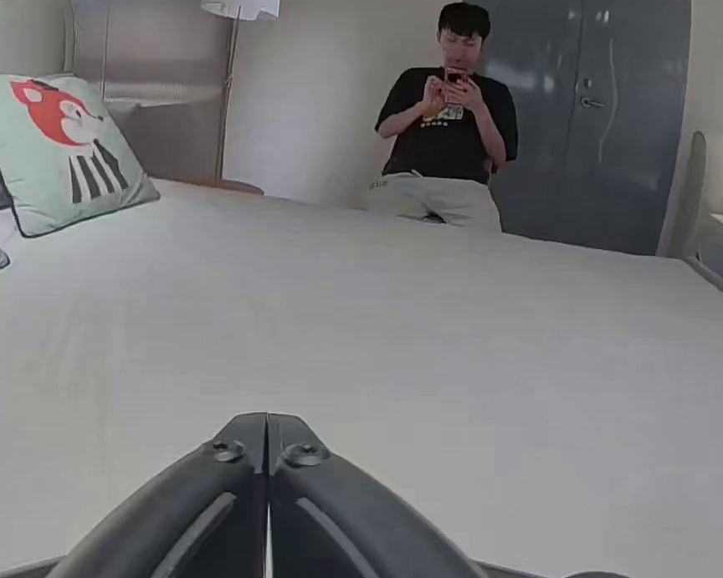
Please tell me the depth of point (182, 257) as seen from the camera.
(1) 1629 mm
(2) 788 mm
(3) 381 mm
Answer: 2
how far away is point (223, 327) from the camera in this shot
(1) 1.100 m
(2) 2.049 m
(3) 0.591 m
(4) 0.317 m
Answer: 3
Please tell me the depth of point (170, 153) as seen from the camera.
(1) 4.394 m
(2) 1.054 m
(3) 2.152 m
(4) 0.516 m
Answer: 3
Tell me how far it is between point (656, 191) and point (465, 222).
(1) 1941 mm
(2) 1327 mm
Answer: 1
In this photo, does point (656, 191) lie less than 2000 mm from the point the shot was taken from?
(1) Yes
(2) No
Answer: 2
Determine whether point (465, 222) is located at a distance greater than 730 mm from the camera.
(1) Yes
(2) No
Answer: 1
